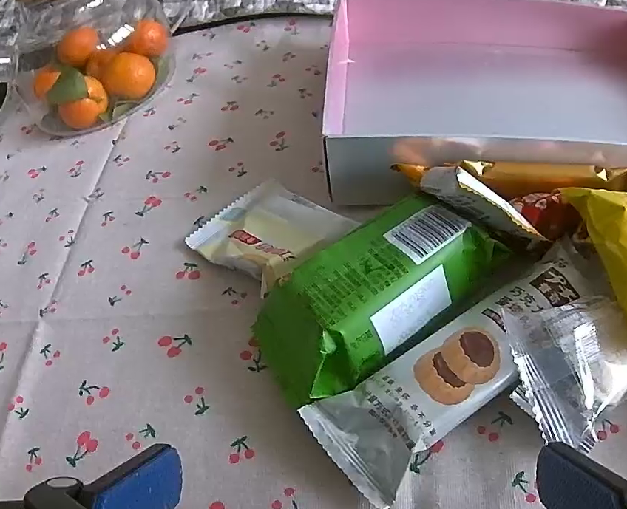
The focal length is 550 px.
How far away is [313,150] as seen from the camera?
34.0cm

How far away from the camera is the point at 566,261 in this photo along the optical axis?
0.720ft

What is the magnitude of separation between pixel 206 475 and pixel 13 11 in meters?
0.553

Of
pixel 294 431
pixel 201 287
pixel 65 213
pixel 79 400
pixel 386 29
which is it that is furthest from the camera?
pixel 386 29

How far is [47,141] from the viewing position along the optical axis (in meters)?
0.409

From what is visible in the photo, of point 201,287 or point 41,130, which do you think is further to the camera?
point 41,130

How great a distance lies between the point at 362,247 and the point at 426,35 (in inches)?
10.33

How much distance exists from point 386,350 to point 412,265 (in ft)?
0.115

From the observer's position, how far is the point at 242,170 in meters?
0.339

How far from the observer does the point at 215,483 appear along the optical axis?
0.206m

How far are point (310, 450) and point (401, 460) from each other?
0.043 meters

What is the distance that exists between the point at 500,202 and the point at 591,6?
0.284 meters

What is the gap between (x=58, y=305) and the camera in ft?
0.937

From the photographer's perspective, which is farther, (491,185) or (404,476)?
(491,185)

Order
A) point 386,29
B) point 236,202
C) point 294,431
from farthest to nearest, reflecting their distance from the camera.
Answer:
point 386,29, point 236,202, point 294,431

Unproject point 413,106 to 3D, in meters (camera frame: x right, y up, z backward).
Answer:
(0.065, 0.100, -0.355)

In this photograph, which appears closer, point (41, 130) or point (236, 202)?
point (236, 202)

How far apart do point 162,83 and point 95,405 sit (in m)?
0.282

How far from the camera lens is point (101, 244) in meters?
0.313

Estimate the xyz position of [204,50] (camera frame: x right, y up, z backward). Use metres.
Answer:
(-0.097, 0.180, -0.454)

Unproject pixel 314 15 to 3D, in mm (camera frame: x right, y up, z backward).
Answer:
(-2, 213, -456)

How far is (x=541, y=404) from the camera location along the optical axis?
17.9 cm

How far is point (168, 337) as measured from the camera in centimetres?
26.0
